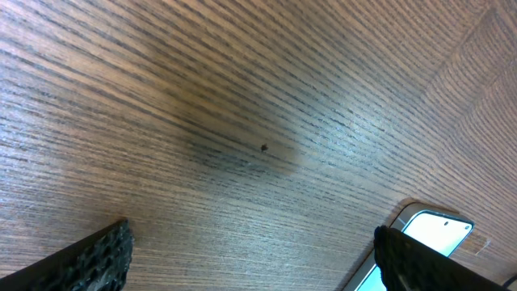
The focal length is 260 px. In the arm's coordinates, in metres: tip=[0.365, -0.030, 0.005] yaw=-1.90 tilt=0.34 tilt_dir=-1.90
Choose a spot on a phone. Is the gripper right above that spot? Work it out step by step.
Phone: pixel (437, 226)
Where the gripper would land: (242, 207)
Error right in the image ~ 0.123 m
Error up in the image ~ -0.042 m
Image right, in the arm's axes = (cos(yaw), sin(yaw)) = (cos(-1.90), sin(-1.90)) = (-0.323, -0.946)
Image up, in the arm's axes = (-sin(yaw), cos(yaw)) = (0.946, -0.323)
Move = error right * image right + error up * image up = 0.123 * (-0.323, -0.946) + (-0.042) * (0.946, -0.323) = (-0.079, -0.103) m
Target = tip + move = (0.365, -0.030) + (-0.079, -0.103) = (0.286, -0.133) m
Length of the move = sqrt((-0.079)**2 + (-0.103)**2) = 0.130 m
Lined up (within 0.02 m)? 0.130 >= 0.02, so no
